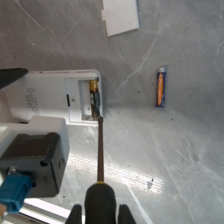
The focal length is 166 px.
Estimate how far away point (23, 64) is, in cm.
22.8
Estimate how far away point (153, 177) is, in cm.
21.0
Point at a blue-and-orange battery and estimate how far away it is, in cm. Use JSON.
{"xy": [160, 87], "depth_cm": 19.0}
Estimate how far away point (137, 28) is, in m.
0.194
